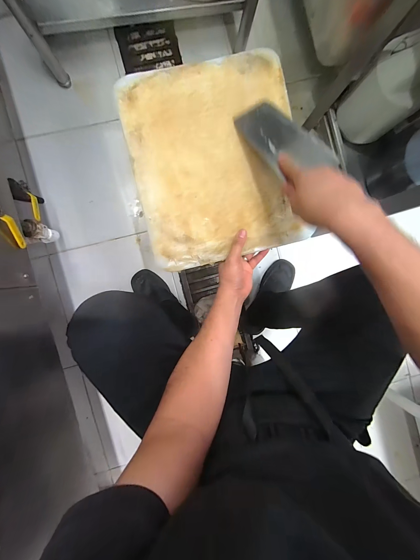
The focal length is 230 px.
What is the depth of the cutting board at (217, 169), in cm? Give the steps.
Edges: (181, 65), (222, 261)
Physical span ≈ 40.1 cm
Span in pixels = √((222 - 181)² + (261 - 65)²) = 200 px
Distance from the camera = focal length × physical span / span in pixels = 230 × 40.1 / 200 = 46.1 cm
